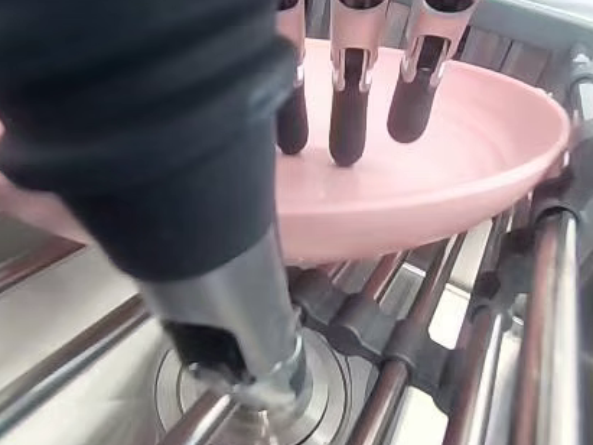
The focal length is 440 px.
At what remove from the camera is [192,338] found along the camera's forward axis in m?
0.07

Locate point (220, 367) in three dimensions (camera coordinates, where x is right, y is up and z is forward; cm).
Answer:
(-1.2, -2.2, 6.7)

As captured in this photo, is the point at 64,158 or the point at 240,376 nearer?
the point at 64,158

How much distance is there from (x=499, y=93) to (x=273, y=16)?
0.16 meters

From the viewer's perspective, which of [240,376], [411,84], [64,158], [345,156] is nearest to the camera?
[64,158]

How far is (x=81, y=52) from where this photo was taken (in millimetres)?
43

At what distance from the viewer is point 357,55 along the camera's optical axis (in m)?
0.14

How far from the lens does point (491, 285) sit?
133mm

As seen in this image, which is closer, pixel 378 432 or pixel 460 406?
pixel 378 432

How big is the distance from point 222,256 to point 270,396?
29mm

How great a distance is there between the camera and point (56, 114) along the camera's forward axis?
1.81 inches

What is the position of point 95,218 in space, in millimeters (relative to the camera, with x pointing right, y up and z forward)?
(-25, 0, 55)

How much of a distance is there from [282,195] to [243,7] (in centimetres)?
11.1

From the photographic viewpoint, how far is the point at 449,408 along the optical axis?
0.375ft

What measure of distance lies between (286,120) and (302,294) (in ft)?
0.21

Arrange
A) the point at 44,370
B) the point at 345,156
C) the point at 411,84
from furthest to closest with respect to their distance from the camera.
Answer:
the point at 345,156 → the point at 411,84 → the point at 44,370

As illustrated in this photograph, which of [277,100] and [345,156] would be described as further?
[345,156]

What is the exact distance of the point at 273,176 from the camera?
0.07 metres

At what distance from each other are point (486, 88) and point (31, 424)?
0.21m

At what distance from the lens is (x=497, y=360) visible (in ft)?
0.39

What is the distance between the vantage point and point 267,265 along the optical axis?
2.74 inches

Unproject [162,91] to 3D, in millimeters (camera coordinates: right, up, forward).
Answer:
(-15, 14, 47)

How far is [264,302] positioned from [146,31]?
4.4cm
